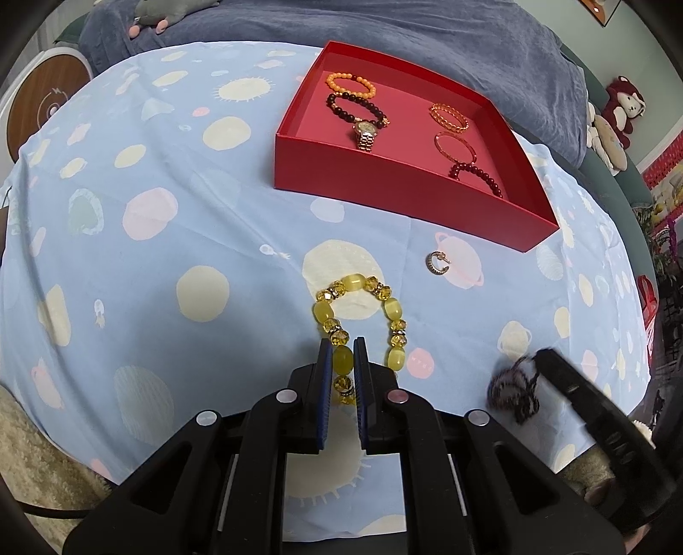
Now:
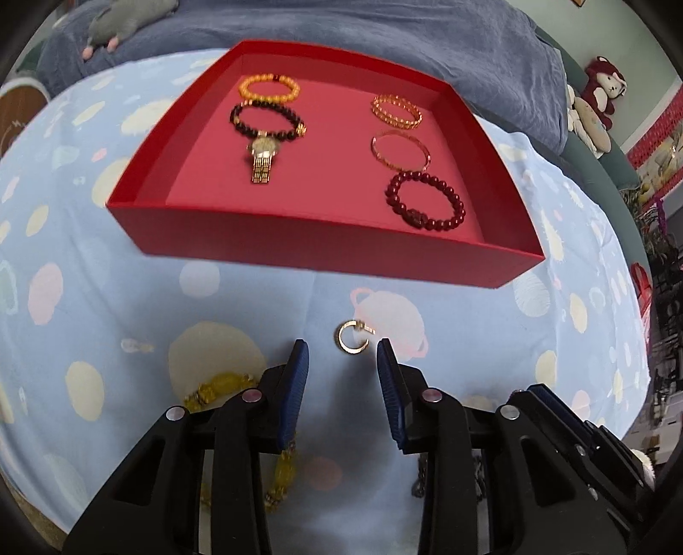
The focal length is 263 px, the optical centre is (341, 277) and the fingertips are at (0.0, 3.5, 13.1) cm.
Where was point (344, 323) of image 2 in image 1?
[432, 253]
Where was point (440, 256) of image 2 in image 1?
[495, 215]
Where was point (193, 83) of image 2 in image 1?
[310, 70]
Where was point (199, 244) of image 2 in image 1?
[327, 185]
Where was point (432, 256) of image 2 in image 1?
[490, 214]
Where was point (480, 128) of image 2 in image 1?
[513, 136]
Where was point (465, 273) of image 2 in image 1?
[505, 234]
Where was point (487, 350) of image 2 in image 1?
[520, 293]
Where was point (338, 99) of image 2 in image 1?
[404, 102]
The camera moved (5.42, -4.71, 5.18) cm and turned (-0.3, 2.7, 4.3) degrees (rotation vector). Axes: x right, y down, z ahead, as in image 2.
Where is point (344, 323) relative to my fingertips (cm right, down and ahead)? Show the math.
Match in image 1: (432, 253)
Lens distortion: small
With the camera's turn undone = (432, 253) rotated by (0.3, -2.7, -4.3) degrees = (416, 246)
Disparity in y = 246 - 323 = -77 px
Pixels from centre = 246 - 277 = -31 px
Depth = (focal length * move down - pixels from centre * move ahead) / disparity = (263 * (-4.71) - (-31) * 5.18) / (-77) = (-1238.73 - (-160.58)) / (-77) = -1078.15 / (-77) = 14.0 cm
Right of the camera = (x - centre x) * depth / focal length = (344 - 341) * 14.0 / 263 = 0.2 cm
Down from the camera = (y - centre y) * depth / focal length = (323 - 277) * 14.0 / 263 = 2.4 cm
Offset = (right, down, depth) - fingertips = (0.2, 2.4, 14.0) - (0.0, 3.5, 13.1) = (0.2, -1.1, 0.9) cm
Between the fingers? maybe
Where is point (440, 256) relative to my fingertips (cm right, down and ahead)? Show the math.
Match in image 1: (495, 215)
Lens distortion: too large to triangulate
Depth ~ 12.7 cm
Right of the camera ~ 5.0 cm
Down from the camera ~ -1.1 cm
Offset = (right, down, depth) - fingertips = (5.0, -1.1, 12.7) - (0.0, 3.5, 13.1) = (5.0, -4.6, -0.4) cm
Between the fingers? no
